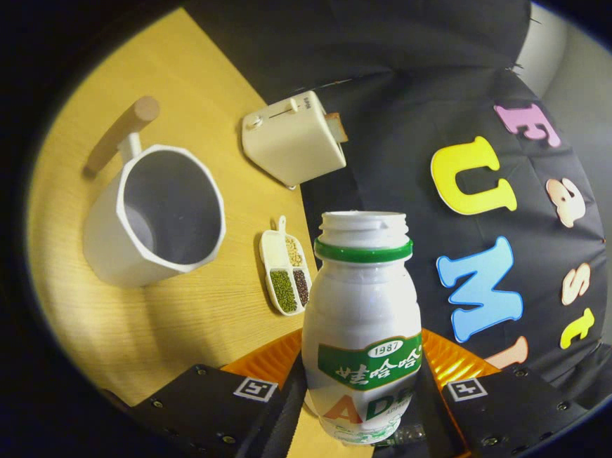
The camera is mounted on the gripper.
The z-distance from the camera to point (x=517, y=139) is 57.9 cm.
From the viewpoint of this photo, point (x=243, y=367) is 8.7 cm away.
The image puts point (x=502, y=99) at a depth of 61.3 cm.
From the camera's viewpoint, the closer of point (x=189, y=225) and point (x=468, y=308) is point (x=189, y=225).
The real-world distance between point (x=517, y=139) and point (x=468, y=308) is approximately 82.7 cm.
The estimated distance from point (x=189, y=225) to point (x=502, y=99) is 128.6 cm.
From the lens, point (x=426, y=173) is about 67.9 cm away.
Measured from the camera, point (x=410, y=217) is 67.1 cm away.
